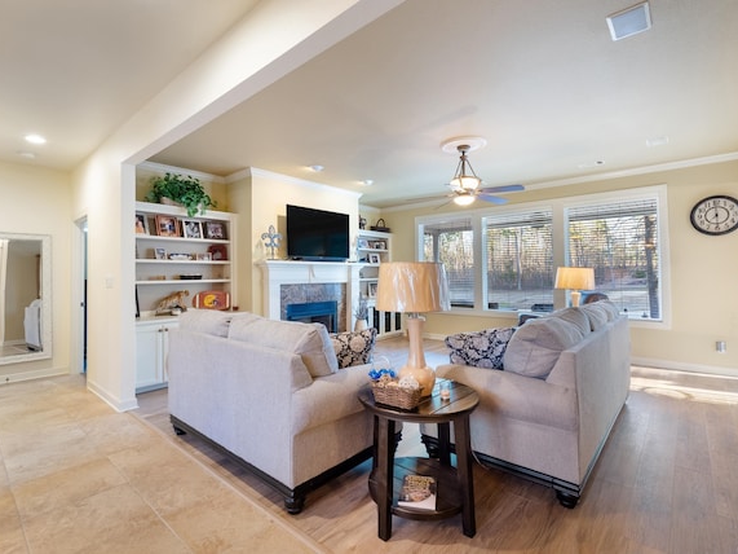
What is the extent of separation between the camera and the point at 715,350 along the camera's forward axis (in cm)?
478

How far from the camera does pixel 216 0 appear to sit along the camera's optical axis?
1.95 m

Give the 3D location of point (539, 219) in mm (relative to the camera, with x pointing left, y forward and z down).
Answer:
(-2664, 6105, -901)

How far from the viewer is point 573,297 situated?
4.80 meters

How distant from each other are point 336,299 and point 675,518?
463cm

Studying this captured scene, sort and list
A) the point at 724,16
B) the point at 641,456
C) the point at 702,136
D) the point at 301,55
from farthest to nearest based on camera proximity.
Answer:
the point at 702,136 > the point at 641,456 > the point at 724,16 > the point at 301,55

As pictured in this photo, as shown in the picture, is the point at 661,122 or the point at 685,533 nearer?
the point at 685,533

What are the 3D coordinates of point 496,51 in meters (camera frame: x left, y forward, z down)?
(-0.79, 2.42, -1.41)

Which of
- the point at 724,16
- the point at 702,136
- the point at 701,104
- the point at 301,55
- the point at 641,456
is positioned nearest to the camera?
the point at 301,55

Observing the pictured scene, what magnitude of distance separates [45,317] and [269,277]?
110 inches

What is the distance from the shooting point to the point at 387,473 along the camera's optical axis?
1.78m

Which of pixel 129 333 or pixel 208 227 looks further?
pixel 208 227

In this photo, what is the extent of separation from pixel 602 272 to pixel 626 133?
2.27 m

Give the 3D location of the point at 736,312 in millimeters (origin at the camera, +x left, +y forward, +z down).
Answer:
(-4314, 4663, 419)

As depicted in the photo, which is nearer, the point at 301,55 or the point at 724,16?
the point at 301,55

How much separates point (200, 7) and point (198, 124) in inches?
31.8

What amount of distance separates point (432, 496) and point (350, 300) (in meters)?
4.45

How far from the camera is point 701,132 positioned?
13.0 feet

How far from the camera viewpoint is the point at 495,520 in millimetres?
1916

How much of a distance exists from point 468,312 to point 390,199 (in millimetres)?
2461

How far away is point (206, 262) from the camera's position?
4812 millimetres

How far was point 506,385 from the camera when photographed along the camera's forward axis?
7.16 feet

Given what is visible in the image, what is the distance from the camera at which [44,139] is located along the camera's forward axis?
12.1ft
